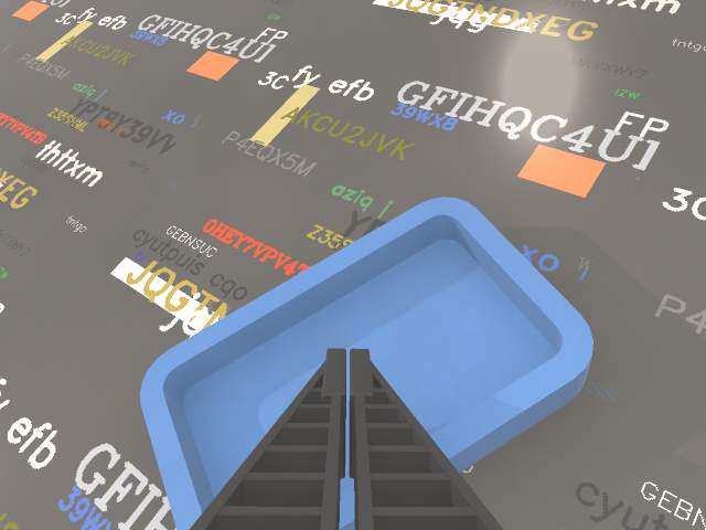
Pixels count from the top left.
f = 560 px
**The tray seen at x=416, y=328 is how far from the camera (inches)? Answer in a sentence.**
The camera is 6.7 inches from the tray seen at x=416, y=328.

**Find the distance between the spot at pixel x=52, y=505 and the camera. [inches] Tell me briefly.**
Roughly 6.6 inches from the viewpoint.

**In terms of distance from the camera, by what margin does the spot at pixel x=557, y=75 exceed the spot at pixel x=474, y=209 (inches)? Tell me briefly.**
1.9 inches.

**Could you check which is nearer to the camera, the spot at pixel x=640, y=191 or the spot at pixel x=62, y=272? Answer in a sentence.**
The spot at pixel x=640, y=191 is nearer.

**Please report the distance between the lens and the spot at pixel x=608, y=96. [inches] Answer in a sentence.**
It's 8.2 inches away.

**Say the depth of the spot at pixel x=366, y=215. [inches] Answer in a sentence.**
The depth is 8.0 inches.

